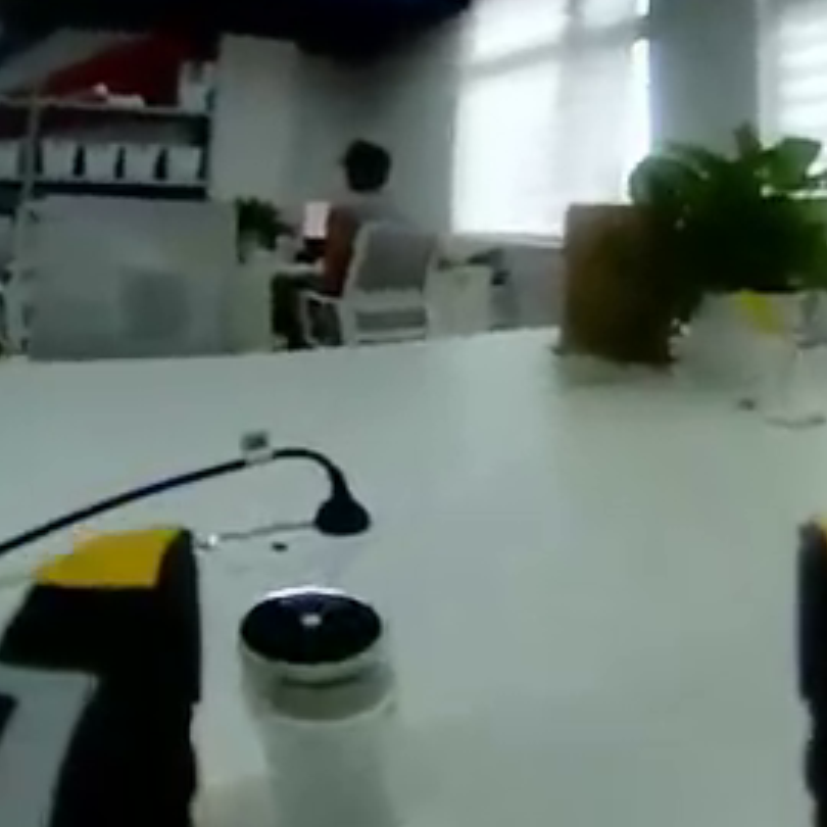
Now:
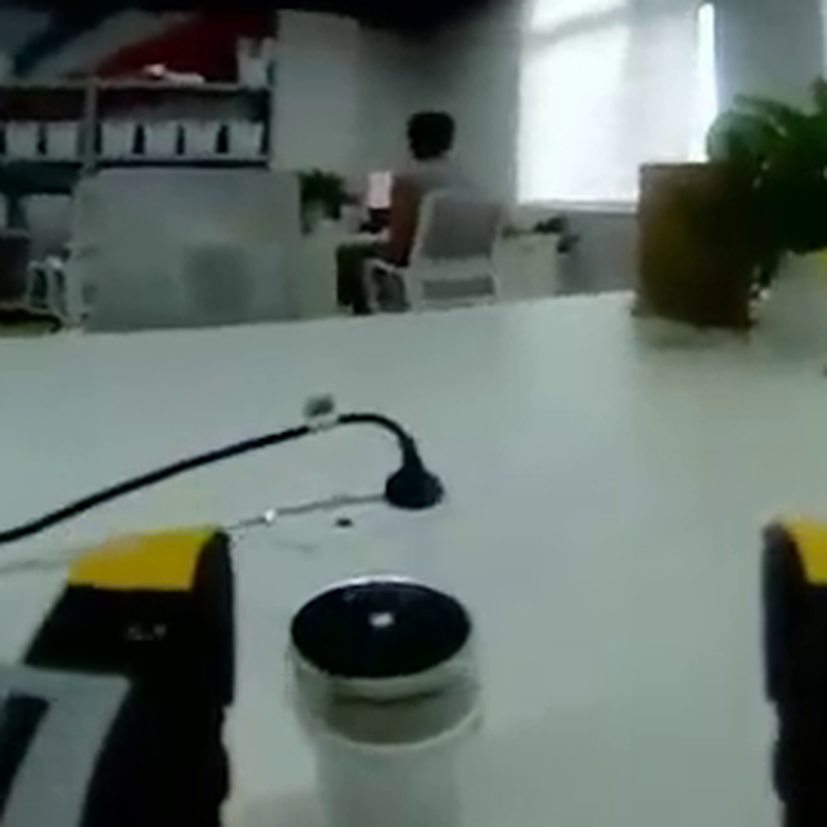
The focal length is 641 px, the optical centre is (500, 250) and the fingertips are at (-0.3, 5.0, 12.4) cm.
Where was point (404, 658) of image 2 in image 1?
[330, 649]
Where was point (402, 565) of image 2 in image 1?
[332, 582]
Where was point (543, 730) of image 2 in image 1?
[473, 727]
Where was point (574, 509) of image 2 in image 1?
[492, 536]
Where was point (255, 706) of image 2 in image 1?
[215, 702]
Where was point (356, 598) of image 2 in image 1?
[291, 604]
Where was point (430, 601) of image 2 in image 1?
[351, 609]
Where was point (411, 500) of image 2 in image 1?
[341, 527]
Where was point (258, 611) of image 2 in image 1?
[216, 618]
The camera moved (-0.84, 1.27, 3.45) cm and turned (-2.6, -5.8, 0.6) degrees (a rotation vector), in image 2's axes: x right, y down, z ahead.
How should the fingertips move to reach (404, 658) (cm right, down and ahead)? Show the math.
Match in image 1: (330, 649)
Lens distortion: too large to triangulate
Estimated depth ≈ 11.7 cm
Right of the camera ≈ -2.1 cm
Down from the camera ≈ 8.8 cm
Offset = (right, down, depth) - fingertips = (-2.1, 8.8, 11.7) - (-0.3, 5.0, 12.4) = (-1.8, 3.8, -0.7) cm
Between the fingers? no
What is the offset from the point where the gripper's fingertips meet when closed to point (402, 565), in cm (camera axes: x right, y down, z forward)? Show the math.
Match in image 1: (332, 582)
Lens distortion: too large to triangulate
Estimated depth ≈ 29.6 cm
Right of the camera ≈ -5.0 cm
Down from the camera ≈ 16.0 cm
Offset = (right, down, depth) - fingertips = (-5.0, 16.0, 29.6) - (-0.3, 5.0, 12.4) = (-4.7, 11.0, 17.2) cm
Between the fingers? no
